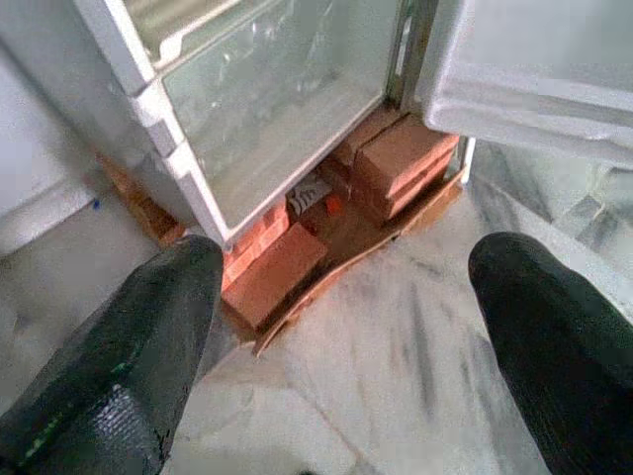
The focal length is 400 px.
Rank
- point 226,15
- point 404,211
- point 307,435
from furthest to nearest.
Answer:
point 404,211 → point 307,435 → point 226,15

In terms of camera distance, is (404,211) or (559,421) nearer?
(559,421)

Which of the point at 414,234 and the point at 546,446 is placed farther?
the point at 414,234

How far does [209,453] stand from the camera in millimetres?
672

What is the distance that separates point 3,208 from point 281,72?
61.8cm

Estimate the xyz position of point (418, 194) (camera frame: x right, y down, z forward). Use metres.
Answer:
(0.210, -0.080, 0.829)

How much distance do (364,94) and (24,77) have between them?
566 mm

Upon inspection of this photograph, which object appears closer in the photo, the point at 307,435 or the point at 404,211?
the point at 307,435

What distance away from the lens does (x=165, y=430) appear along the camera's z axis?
0.07 m

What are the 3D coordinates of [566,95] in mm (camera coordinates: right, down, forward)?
(353, -195, 566)

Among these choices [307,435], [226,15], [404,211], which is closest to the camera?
[226,15]

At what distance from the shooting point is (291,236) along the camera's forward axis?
0.79 meters

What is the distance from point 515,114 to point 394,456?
58.6cm

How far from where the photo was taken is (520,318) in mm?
80

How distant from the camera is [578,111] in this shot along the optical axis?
57.9cm

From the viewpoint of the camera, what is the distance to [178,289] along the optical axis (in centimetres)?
7.4

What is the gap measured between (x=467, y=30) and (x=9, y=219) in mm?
893

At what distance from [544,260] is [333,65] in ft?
2.29

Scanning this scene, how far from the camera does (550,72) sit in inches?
21.60

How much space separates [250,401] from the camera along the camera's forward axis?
71.1 centimetres

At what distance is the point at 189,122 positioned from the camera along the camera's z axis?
0.50 m

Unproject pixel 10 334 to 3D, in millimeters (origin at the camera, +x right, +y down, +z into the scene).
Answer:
(-598, 198, 777)

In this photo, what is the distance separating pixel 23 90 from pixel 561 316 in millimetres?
832
